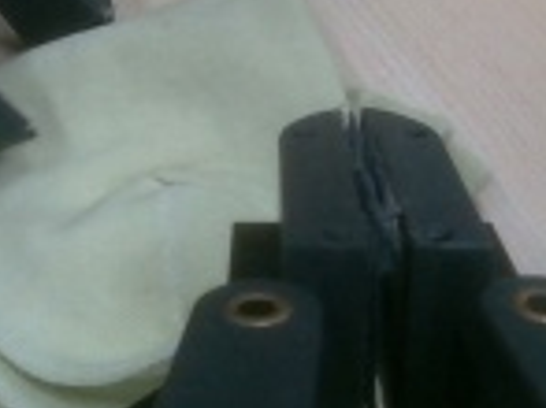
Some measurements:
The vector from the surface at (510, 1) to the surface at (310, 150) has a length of 12.6 centimetres.
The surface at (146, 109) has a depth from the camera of 15.5 centimetres.
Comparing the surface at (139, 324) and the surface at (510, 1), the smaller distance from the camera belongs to the surface at (139, 324).
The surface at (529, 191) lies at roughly 16.6 centimetres from the camera.
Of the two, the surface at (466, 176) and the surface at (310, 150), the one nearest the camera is the surface at (310, 150).
